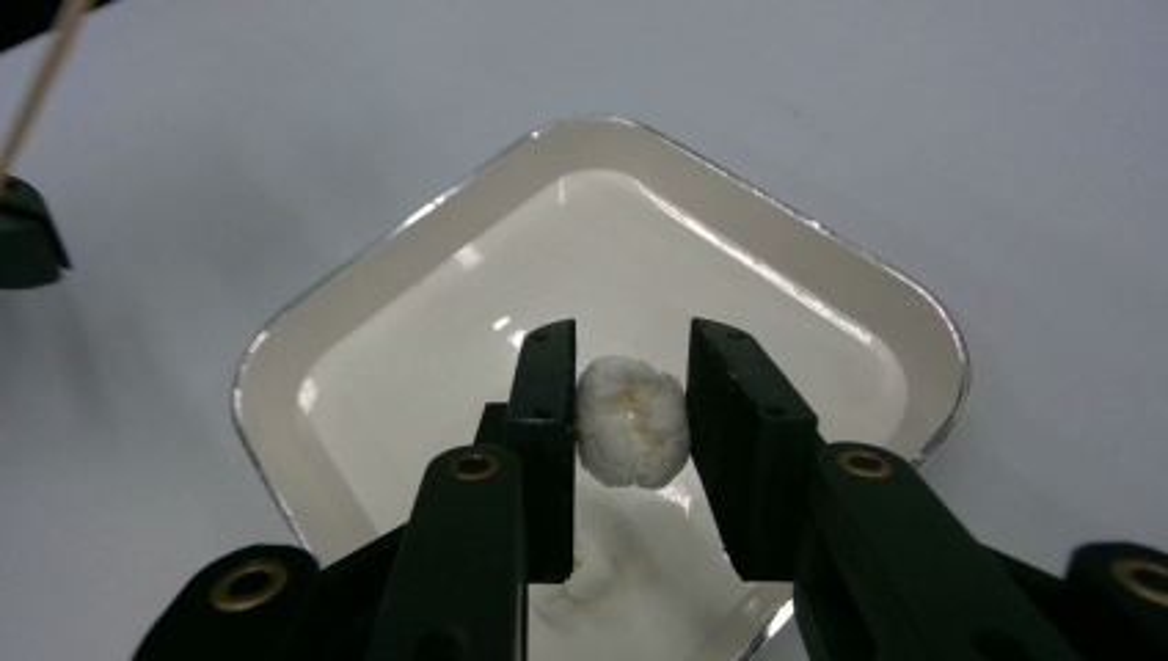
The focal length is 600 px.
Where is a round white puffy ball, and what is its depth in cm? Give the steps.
Position in the image: (629, 397)
Endpoints: (632, 359), (632, 483)
Size in pixels = 483 − 359 = 124 px
Physical size ≈ 1.9 cm
Distance = focal length × physical size ÷ size in pixels = 600 × 1.9 ÷ 124 = 9.2 cm
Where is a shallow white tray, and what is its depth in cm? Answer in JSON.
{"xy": [601, 229], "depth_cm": 19.7}
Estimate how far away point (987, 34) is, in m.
0.219
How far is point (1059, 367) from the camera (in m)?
0.148
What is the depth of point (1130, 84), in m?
0.194
